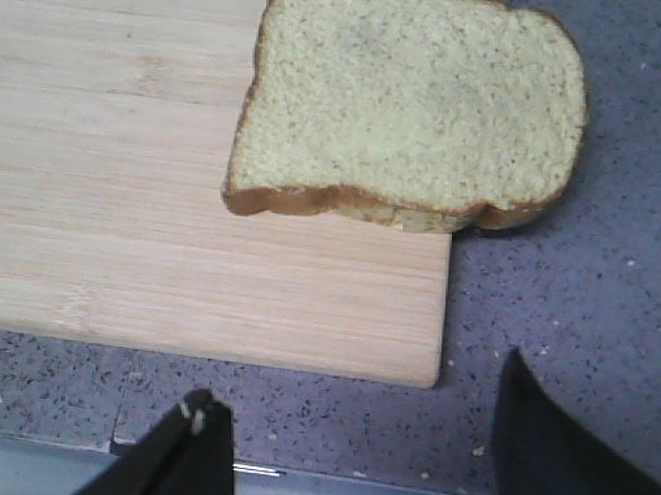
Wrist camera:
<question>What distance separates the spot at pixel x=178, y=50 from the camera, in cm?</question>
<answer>30.3 centimeters</answer>
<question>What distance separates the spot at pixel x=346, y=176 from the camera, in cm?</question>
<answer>25.5 centimeters</answer>
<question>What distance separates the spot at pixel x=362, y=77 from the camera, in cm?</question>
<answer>27.4 centimeters</answer>
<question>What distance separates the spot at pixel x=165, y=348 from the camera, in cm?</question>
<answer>25.5 centimeters</answer>
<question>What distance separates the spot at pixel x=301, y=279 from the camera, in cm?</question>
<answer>25.7 centimeters</answer>
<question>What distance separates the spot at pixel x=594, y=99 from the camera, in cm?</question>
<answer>30.5 centimeters</answer>
